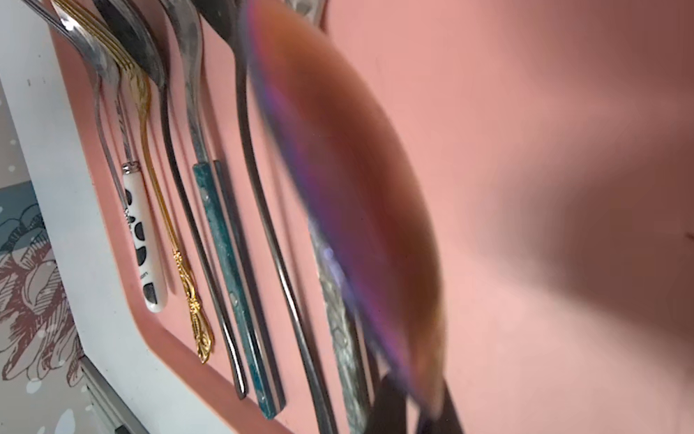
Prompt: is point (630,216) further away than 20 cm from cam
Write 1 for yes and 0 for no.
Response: 0

